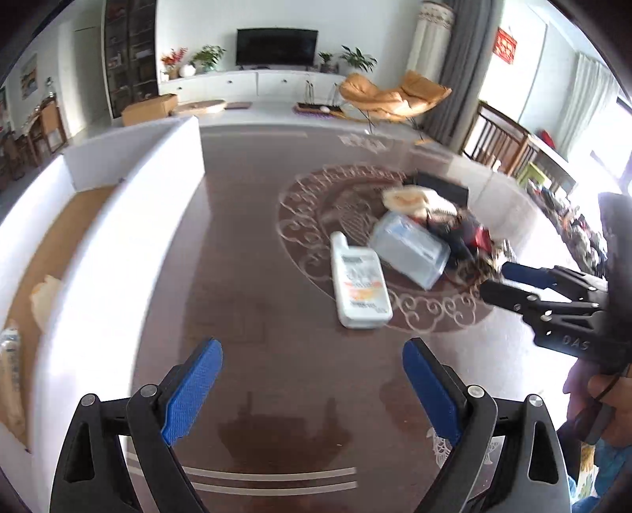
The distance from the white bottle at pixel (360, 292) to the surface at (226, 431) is 0.17m.
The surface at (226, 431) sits 0.15m from the camera.
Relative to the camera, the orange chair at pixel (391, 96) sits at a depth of 1.31m.
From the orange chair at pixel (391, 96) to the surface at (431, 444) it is 1.88m.
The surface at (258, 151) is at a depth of 0.40m.
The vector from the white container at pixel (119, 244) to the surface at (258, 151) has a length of 0.32m.
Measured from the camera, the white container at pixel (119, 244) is 0.15m away.
